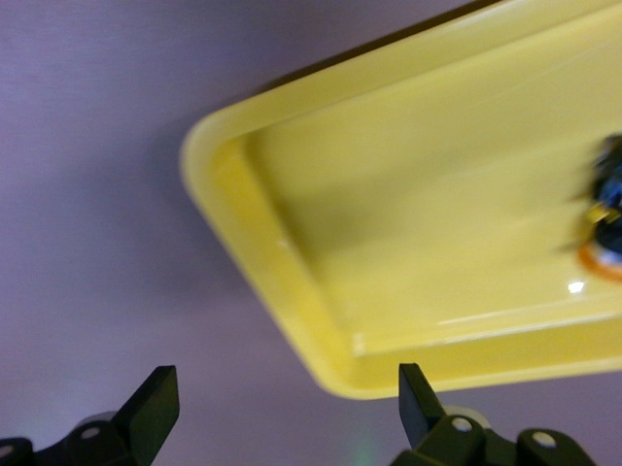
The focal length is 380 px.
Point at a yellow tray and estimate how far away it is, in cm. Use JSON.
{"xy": [292, 282], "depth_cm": 25.8}
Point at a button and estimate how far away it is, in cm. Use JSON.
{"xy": [604, 227], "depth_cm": 20.6}
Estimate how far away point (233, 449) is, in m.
0.473
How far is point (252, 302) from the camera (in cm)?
29.5
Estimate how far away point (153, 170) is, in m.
0.226
